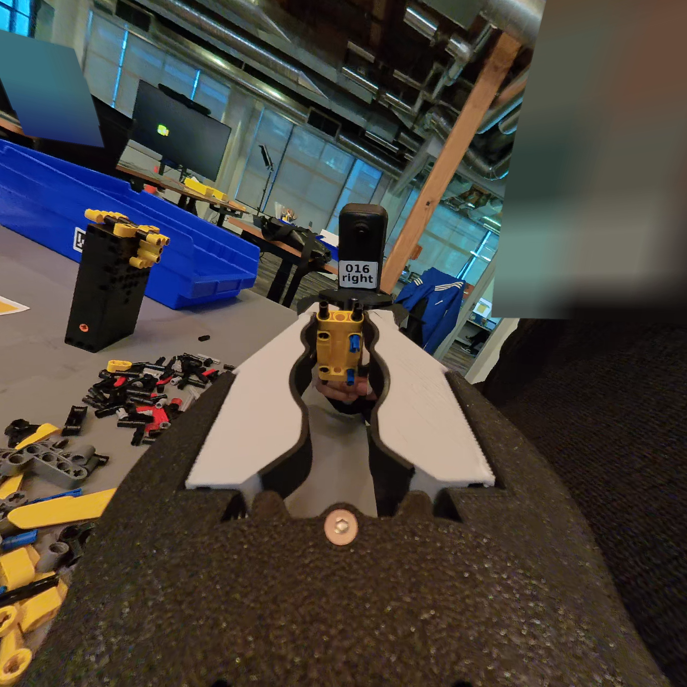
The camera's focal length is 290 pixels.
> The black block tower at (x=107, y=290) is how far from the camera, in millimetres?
234 millimetres
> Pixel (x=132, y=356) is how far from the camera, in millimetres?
268 millimetres
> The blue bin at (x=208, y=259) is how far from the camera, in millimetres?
552 millimetres
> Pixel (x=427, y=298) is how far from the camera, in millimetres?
2273 millimetres
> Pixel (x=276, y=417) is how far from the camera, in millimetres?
79 millimetres
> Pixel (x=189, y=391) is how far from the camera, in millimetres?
259 millimetres
